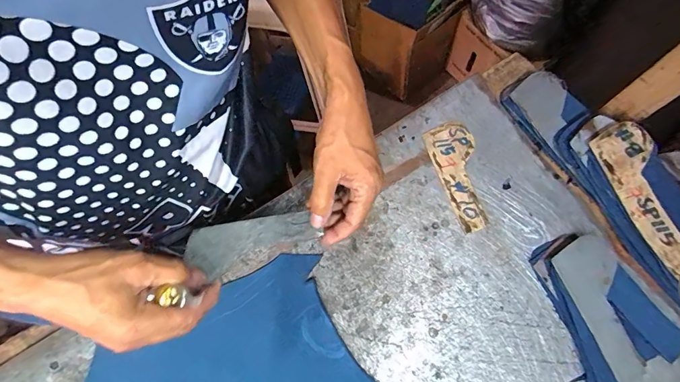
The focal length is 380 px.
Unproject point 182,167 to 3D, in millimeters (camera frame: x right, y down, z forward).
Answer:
(-134, -20, 320)

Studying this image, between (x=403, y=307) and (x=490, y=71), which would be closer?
(x=403, y=307)

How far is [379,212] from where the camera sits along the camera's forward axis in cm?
42.7

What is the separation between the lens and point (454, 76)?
1.500 metres

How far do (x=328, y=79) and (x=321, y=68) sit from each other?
0.016 m

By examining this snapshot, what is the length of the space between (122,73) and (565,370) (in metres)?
0.461

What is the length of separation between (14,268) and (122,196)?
82 mm

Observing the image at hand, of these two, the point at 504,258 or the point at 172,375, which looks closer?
the point at 172,375

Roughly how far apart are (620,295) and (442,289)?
0.579 ft

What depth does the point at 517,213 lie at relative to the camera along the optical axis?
0.424 metres

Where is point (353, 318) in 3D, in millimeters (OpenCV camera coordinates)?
(14, 133, 394)

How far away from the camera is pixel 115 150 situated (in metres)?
0.257

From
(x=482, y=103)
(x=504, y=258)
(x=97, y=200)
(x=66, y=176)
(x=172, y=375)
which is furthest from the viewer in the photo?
(x=482, y=103)

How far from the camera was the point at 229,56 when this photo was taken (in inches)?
10.40

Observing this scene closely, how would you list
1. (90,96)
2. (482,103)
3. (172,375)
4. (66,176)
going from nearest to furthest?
(90,96), (66,176), (172,375), (482,103)

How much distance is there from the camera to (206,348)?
37.8 centimetres

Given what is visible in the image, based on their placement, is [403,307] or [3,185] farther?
[403,307]

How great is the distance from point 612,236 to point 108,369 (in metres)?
0.541

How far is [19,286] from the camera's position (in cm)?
26.3

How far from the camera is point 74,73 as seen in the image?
21.0 cm

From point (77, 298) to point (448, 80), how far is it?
148.8 cm

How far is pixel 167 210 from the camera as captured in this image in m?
0.359

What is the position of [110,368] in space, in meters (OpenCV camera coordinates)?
(-0.226, 0.175, 0.371)
